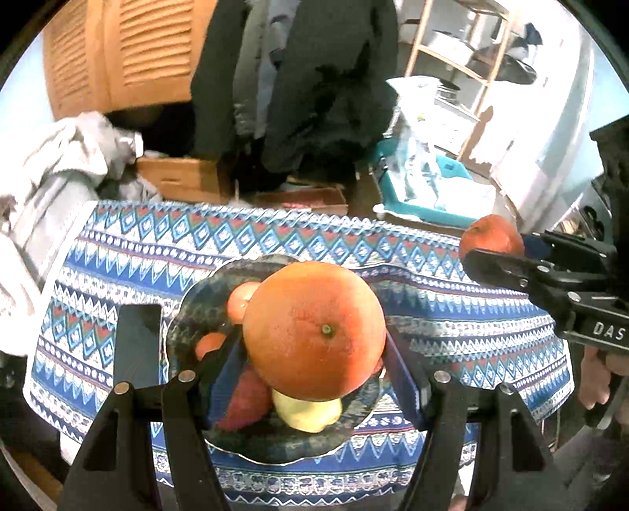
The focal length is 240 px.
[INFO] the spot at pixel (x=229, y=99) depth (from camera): 413 millimeters
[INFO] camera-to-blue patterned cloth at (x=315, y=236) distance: 370 millimeters
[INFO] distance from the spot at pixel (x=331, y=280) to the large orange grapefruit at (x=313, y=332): 23 millimeters
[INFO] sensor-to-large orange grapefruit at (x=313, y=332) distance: 85 millimeters
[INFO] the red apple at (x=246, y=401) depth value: 196 millimeters
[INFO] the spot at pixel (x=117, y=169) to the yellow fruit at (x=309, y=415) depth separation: 287 millimeters
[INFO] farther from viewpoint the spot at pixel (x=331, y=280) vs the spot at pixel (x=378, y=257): The spot at pixel (x=378, y=257)
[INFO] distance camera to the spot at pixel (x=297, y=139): 469 millimeters
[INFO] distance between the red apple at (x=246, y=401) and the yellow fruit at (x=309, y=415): 61 millimeters
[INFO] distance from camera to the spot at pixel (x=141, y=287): 281 millimeters
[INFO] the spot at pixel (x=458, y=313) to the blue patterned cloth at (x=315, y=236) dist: 279 millimeters
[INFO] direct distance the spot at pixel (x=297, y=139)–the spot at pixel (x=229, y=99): 183 millimeters
